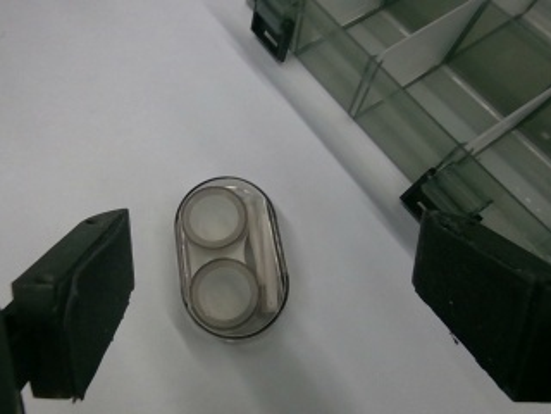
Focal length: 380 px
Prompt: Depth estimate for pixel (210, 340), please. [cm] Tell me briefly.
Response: Maybe 14.7cm.

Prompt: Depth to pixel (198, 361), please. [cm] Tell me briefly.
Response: Roughly 14.4cm from the viewpoint.

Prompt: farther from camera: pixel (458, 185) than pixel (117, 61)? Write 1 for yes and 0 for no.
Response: 0

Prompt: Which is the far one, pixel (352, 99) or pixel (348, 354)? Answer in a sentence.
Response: It's pixel (352, 99).

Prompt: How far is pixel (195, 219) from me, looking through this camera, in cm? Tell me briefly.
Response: 14.6cm or so.

